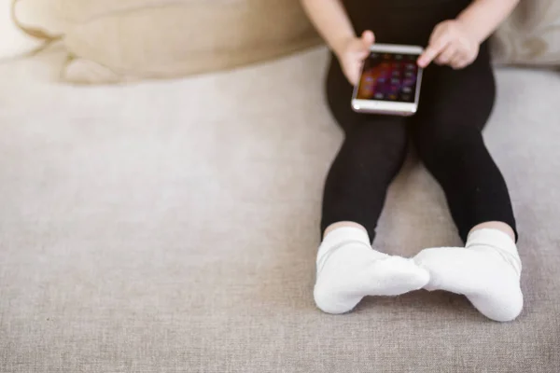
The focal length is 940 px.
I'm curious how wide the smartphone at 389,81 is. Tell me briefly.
About 8.5 cm across.
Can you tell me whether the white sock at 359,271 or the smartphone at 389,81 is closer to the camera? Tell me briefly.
The white sock sits closer.
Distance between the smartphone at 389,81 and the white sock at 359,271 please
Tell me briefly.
About 31.0 cm apart.
